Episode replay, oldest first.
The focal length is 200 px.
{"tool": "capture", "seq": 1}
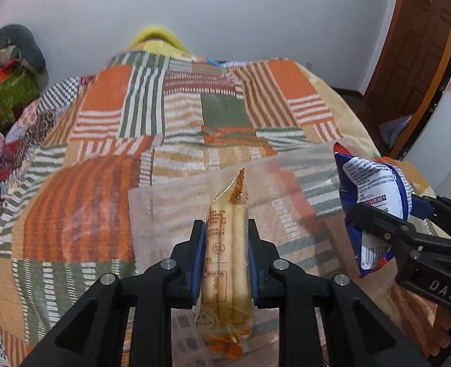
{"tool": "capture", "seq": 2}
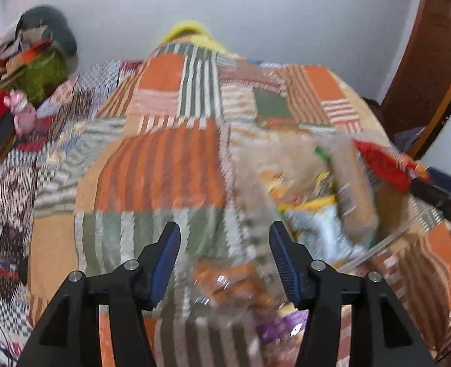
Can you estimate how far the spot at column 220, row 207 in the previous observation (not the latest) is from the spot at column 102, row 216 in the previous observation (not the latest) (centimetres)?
The direct distance between the spot at column 102, row 216 in the previous observation (not the latest) and the spot at column 220, row 207 in the previous observation (not the latest) works out to 16.6cm.
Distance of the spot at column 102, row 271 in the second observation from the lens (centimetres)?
In camera coordinates, the spot at column 102, row 271 in the second observation has a depth of 18.5cm.
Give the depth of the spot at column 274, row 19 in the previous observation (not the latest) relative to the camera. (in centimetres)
The camera is separated from the spot at column 274, row 19 in the previous observation (not the latest) by 109.0cm.
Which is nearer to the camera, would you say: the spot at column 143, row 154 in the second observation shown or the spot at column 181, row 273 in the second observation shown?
Depth-wise, of the spot at column 143, row 154 in the second observation shown and the spot at column 181, row 273 in the second observation shown, the nearer is the spot at column 181, row 273 in the second observation shown.
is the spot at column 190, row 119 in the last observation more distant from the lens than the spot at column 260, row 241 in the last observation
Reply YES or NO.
YES
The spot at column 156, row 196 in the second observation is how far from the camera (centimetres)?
The spot at column 156, row 196 in the second observation has a depth from the camera of 22.9cm.
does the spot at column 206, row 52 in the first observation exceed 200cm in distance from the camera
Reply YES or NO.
NO
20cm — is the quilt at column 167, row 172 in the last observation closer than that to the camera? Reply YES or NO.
NO
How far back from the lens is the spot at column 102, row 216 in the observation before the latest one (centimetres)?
The spot at column 102, row 216 in the observation before the latest one has a depth from the camera of 19.8cm.
